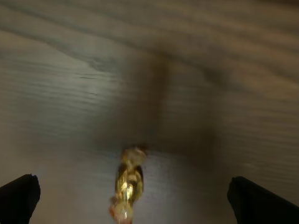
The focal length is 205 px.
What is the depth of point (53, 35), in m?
0.141
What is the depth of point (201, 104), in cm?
14.7
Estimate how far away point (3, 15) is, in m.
0.139
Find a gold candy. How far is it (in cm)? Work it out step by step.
Pixel: (129, 181)
Edges: (115, 183), (143, 187)
Size in the image = √((143 - 115)² + (187 - 183)²) = 28 px
True size ≈ 2.1 cm
Depth = focal length × true size / size in the image = 205 × 2.1 / 28 = 15.4 cm
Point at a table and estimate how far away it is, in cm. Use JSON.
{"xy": [32, 75], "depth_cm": 14.5}
